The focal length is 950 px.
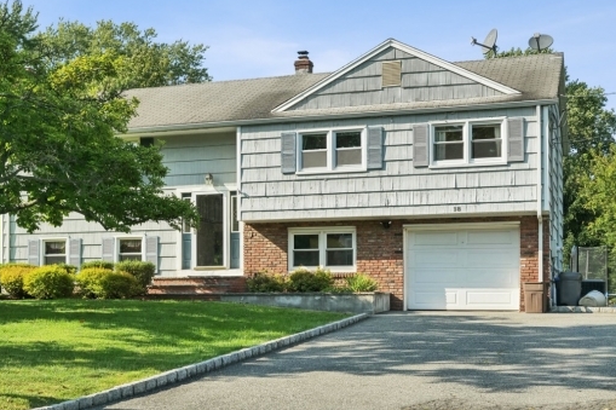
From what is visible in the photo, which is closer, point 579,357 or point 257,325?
point 579,357

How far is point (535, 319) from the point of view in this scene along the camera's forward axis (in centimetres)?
2160

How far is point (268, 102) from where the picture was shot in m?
28.4

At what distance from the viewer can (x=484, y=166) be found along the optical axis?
24.9 meters

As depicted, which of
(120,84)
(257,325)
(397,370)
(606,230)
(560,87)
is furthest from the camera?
(606,230)

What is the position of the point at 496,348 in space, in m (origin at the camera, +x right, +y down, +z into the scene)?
(3.11, 2.38, 15.78)

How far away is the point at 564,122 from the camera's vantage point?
31.6 metres

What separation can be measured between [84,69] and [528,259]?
12252 millimetres

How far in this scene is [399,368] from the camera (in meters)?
13.7

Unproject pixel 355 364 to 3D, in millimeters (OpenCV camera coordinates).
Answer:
(700, 2372, 14042)

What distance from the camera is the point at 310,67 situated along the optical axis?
33254 mm

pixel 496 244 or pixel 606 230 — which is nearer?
pixel 496 244

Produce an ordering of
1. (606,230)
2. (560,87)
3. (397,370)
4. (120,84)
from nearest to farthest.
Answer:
(397,370) < (120,84) < (560,87) < (606,230)

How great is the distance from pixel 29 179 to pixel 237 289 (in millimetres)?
8449

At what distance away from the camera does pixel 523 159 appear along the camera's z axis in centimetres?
2463

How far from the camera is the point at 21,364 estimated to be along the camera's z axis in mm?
12686

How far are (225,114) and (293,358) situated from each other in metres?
14.2

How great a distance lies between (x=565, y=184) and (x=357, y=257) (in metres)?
27.2

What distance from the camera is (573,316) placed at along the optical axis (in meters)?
22.6

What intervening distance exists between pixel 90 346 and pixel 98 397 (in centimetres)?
421

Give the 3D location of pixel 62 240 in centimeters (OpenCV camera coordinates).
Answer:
(-784, 111, 2978)

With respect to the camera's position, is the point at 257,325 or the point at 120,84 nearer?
the point at 257,325

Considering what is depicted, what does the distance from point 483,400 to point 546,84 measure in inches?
631
